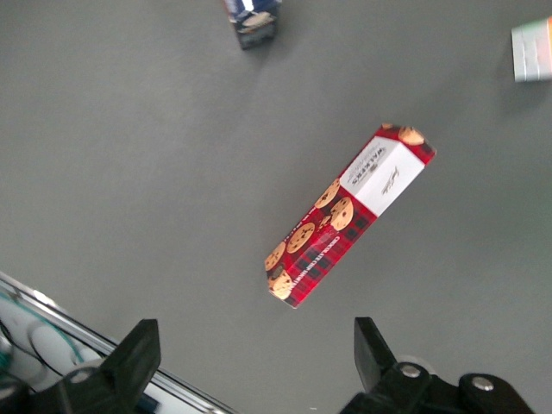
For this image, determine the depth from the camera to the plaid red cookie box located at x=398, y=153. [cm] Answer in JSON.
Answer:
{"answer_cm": 34.9}
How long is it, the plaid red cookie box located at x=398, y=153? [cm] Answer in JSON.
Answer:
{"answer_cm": 23.6}
